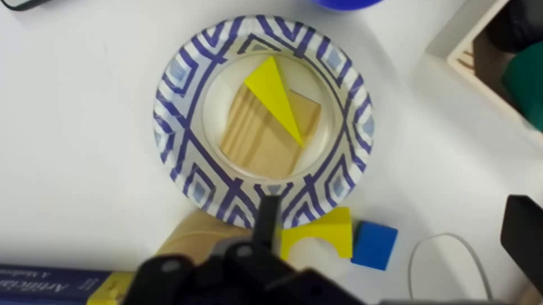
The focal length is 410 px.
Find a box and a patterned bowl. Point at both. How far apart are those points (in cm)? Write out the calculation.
Box: at (463, 49), depth: about 23.1 cm
Patterned bowl: at (226, 191), depth: about 30.6 cm
Gap across the image: about 17.1 cm
Depth gap = 30.6 - 23.1 = 7.5 cm
Distance = sqrt(gap across the image^2 + depth gap^2) = sqrt(17.1^2 + 7.5^2) = 18.7 cm
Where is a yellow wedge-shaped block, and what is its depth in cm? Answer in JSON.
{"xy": [266, 84], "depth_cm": 29.5}
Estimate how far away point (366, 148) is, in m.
0.275
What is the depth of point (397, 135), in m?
0.316
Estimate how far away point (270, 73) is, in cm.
29.2
